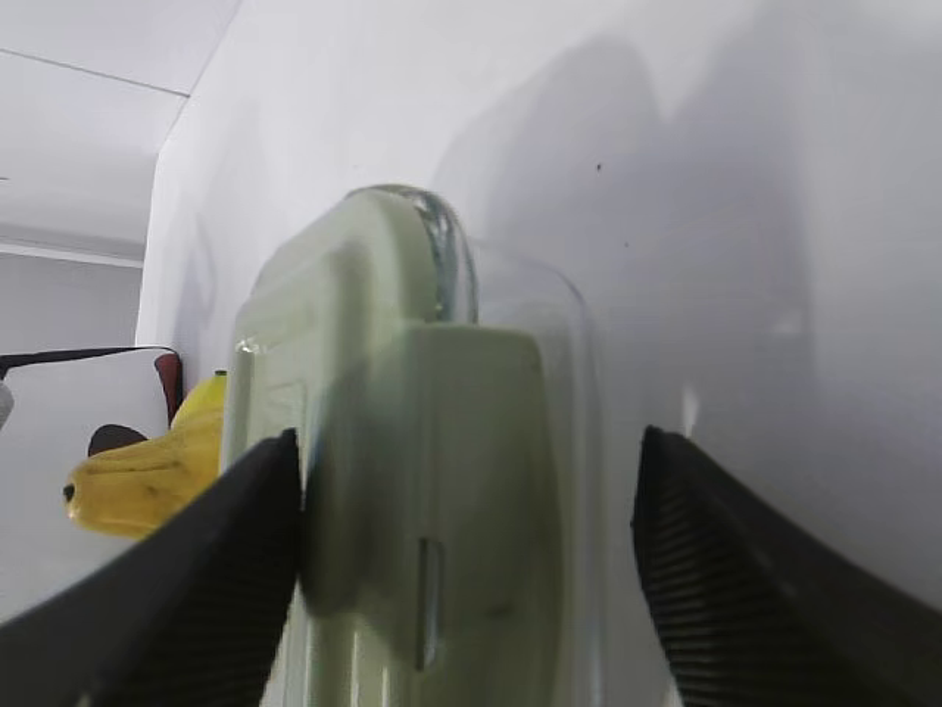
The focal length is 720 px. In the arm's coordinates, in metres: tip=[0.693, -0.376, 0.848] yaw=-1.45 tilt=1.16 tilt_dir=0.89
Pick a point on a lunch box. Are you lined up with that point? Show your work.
Lunch box: pixel (427, 488)
Where the gripper would land if lowered vertically: (467, 478)
Offset right in the picture ≈ 0.010 m, after correcting for the viewing angle (in raw pixels, the point is left of the landing spot)
Offset up in the picture ≈ -0.002 m
Picture right, in the arm's axes = (cos(yaw), sin(yaw)) = (cos(-1.45), sin(-1.45)) = (0.121, -0.993)
Picture up, in the arm's axes = (-sin(yaw), cos(yaw)) = (0.993, 0.121)
Move = offset right × picture right + offset up × picture up = 0.010 × (0.121, -0.993) + (-0.002) × (0.993, 0.121) = (-0.001, -0.010) m
New position = tip + move = (0.693, -0.376) + (-0.001, -0.010) = (0.692, -0.386) m
Distance to move = √((-0.001)² + (-0.010)²) = 0.010 m
Lined up (within 0.02 m)? 0.010 < 0.02, so yes
